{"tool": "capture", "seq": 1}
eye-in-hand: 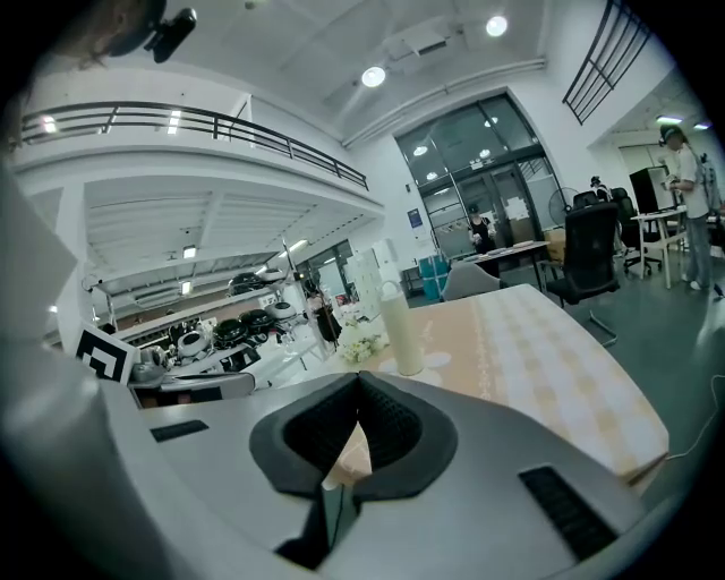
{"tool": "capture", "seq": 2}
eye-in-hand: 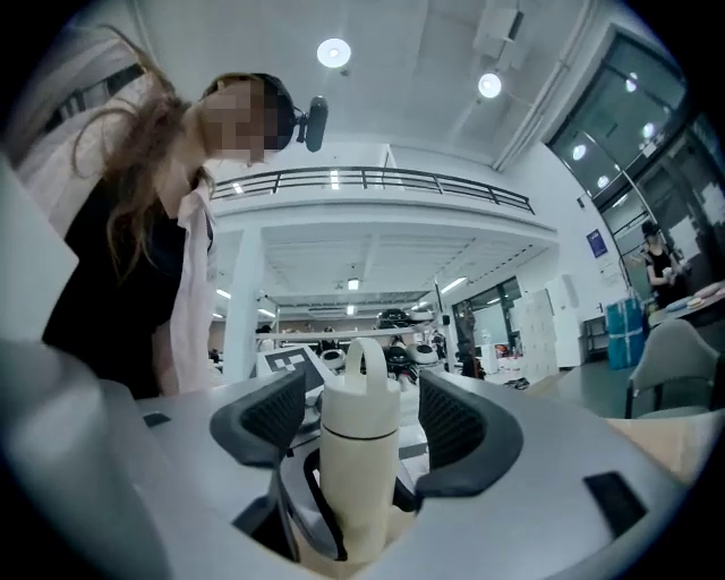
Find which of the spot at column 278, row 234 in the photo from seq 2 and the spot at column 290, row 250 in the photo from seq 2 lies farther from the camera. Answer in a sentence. Comparing the spot at column 278, row 234 in the photo from seq 2 with the spot at column 290, row 250 in the photo from seq 2, the object at greater depth is the spot at column 290, row 250 in the photo from seq 2.
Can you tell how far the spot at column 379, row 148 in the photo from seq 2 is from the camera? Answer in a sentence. Seen from the camera, the spot at column 379, row 148 in the photo from seq 2 lies at a depth of 372 centimeters.
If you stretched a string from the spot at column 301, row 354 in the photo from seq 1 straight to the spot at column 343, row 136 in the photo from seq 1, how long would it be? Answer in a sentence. The spot at column 301, row 354 in the photo from seq 1 and the spot at column 343, row 136 in the photo from seq 1 are 560 centimeters apart.
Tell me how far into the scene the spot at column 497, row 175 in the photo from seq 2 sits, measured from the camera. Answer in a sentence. The distance from the camera to the spot at column 497, row 175 in the photo from seq 2 is 327 centimeters.
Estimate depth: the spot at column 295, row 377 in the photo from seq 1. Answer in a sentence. The spot at column 295, row 377 in the photo from seq 1 has a depth from the camera of 231 centimeters.
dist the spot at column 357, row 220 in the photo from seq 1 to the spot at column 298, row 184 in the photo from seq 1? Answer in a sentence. The distance of the spot at column 357, row 220 in the photo from seq 1 from the spot at column 298, row 184 in the photo from seq 1 is about 292 centimeters.
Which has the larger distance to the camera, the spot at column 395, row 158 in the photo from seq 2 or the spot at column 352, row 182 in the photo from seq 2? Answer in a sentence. Between the spot at column 395, row 158 in the photo from seq 2 and the spot at column 352, row 182 in the photo from seq 2, the one lying at greater depth is the spot at column 395, row 158 in the photo from seq 2.
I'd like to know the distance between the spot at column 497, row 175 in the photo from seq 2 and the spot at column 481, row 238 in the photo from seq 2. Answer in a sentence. The distance of the spot at column 497, row 175 in the photo from seq 2 from the spot at column 481, row 238 in the photo from seq 2 is about 281 centimeters.
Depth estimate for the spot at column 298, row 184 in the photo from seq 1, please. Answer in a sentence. The spot at column 298, row 184 in the photo from seq 1 appears at a camera distance of 217 centimeters.
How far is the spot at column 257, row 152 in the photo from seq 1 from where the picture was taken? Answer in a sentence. Relative to the camera, the spot at column 257, row 152 in the photo from seq 1 sits at a depth of 157 centimeters.
